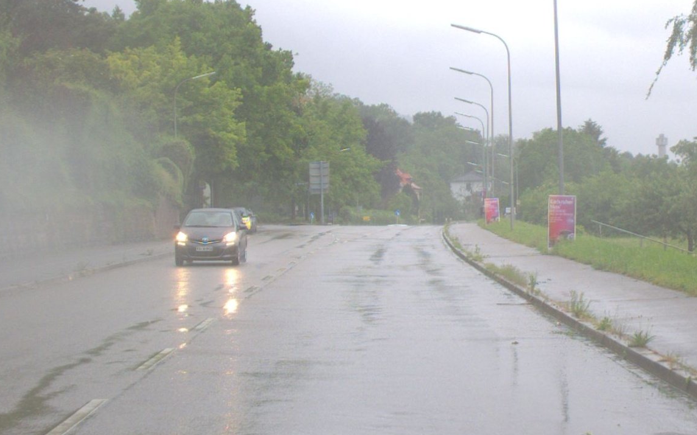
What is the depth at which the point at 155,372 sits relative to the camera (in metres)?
18.5

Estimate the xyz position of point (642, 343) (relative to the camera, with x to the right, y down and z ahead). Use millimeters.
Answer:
(2995, 1276, 21203)

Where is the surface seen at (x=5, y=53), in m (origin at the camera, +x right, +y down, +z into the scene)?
(-9.57, -4.55, 58.47)

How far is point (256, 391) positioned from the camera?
55.6 feet

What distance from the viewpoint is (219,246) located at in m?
55.3

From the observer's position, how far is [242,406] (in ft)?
50.9

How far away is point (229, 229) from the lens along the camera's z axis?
55.7 meters

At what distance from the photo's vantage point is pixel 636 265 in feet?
135

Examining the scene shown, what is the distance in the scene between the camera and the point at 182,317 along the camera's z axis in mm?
27034

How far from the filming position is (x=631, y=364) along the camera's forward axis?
1984cm

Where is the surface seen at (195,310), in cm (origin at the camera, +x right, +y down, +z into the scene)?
(-208, 126, 2841)

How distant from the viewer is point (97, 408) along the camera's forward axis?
51.2 ft
